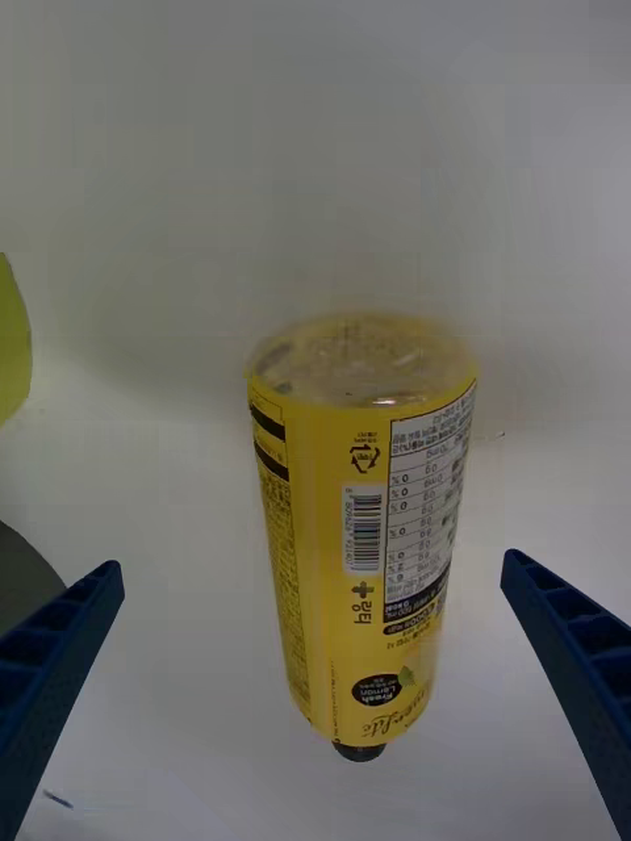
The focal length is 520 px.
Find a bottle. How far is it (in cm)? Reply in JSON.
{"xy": [362, 451], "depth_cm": 12.1}
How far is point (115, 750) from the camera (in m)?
0.46
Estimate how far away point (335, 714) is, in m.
0.19
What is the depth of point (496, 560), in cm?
20.7
